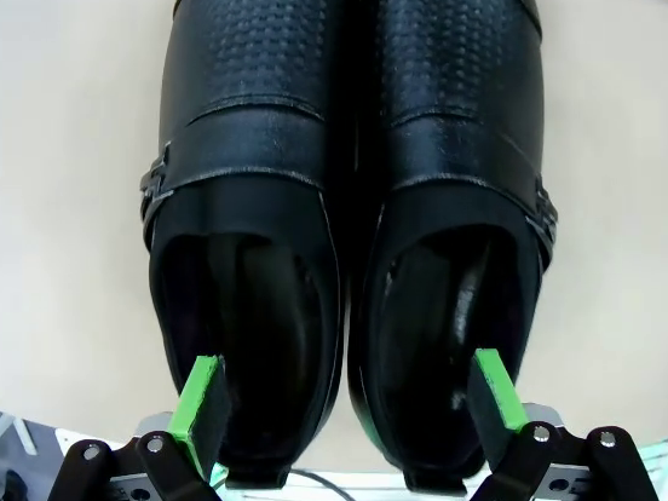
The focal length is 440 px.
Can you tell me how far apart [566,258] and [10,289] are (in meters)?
0.352

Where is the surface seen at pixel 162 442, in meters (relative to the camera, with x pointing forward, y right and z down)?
(0.093, -0.041, 0.046)

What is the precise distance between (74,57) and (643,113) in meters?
0.322

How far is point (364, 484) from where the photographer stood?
459 millimetres

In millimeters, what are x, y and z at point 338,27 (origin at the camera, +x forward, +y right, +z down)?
(145, 1, -81)

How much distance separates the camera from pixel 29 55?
193 mm

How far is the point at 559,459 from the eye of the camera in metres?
0.088

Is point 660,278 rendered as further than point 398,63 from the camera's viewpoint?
Yes

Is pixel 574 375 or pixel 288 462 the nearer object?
pixel 288 462

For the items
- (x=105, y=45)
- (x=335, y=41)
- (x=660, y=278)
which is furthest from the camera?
(x=660, y=278)

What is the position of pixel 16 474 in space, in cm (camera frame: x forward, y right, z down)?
(158.9, -161.7, 113.8)

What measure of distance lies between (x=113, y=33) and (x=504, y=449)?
24.9cm

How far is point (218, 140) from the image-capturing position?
12.6 cm

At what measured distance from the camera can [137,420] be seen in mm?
266

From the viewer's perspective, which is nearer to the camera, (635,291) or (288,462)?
(288,462)

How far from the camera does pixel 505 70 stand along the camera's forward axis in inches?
5.52

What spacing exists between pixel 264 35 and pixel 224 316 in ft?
0.314

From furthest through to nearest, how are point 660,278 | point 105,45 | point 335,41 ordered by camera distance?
point 660,278 > point 105,45 > point 335,41

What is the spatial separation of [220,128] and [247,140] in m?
0.011

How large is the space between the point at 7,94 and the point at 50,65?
0.124 ft

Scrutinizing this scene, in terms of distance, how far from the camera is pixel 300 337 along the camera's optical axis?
141 millimetres

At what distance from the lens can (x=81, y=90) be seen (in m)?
0.201

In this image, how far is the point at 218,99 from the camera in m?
0.132
